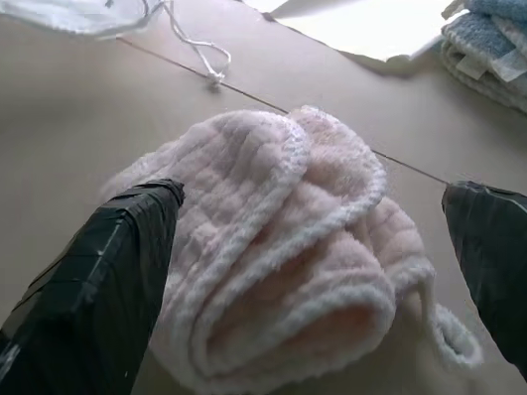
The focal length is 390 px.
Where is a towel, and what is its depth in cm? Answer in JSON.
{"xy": [285, 246], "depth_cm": 14.4}
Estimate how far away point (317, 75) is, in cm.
33.0
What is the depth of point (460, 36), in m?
0.32
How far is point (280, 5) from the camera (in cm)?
41.3
